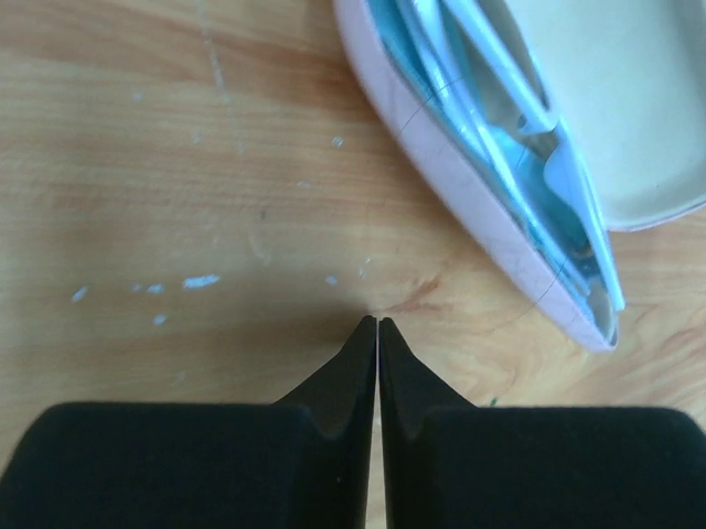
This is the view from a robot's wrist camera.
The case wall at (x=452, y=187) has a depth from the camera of 12 cm.
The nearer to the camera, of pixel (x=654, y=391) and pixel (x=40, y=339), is pixel (x=40, y=339).
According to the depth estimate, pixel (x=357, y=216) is 15 cm from the camera.
